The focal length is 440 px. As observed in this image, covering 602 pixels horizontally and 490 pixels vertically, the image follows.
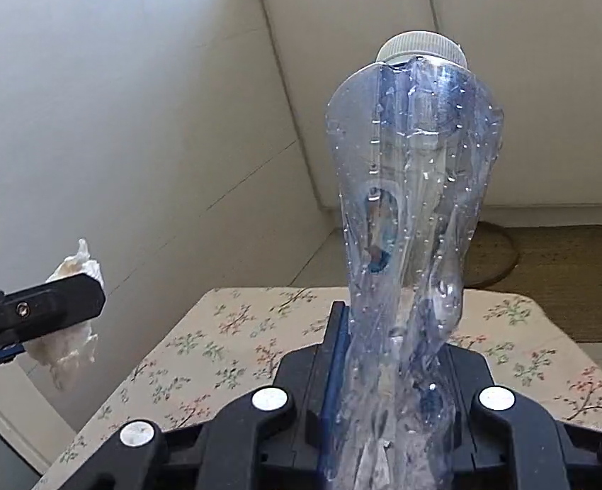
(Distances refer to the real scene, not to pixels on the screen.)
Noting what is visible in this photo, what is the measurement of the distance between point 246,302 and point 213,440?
0.526 meters

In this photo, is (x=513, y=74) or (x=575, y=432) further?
(x=513, y=74)

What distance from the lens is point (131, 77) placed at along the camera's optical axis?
674 millimetres

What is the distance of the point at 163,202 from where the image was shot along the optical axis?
0.761 meters

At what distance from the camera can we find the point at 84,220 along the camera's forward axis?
0.629m

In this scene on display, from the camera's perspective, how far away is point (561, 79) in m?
0.697

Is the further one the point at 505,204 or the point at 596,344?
the point at 505,204

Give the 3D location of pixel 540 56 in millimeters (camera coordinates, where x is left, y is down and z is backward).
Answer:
(-453, -364, -694)

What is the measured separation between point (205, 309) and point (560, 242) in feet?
2.525

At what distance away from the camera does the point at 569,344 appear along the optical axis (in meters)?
0.364

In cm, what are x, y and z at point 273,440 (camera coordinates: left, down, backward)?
(0.6, 3.6, -7.6)

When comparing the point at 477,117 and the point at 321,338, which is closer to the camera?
the point at 477,117

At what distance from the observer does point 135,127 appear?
2.282 ft

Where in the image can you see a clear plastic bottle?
(413, 202)

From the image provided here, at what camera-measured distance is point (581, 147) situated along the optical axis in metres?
0.750

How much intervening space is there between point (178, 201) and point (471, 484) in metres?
0.779

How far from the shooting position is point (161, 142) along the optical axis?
0.746m

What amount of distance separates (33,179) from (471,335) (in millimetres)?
609
